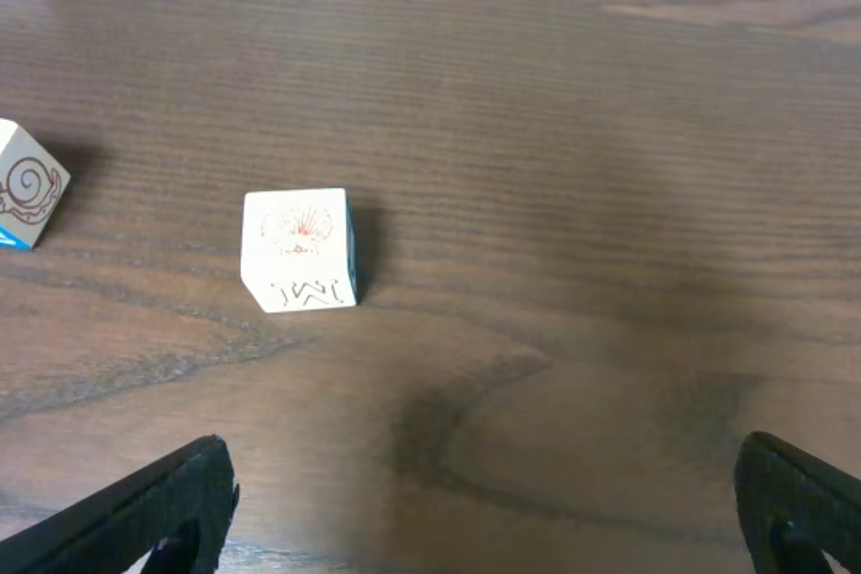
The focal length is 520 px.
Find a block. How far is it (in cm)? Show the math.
Pixel: (19, 177)
Endpoints: (20, 128), (20, 247)
Apparent size = 247 - 128 = 119 px
Physical size: about 3.8 cm
Depth = focal length * physical size / apparent size = 520 * 3.8 / 119 = 16.6 cm
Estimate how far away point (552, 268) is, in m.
0.19
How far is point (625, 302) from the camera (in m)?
0.19
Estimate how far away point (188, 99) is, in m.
0.20
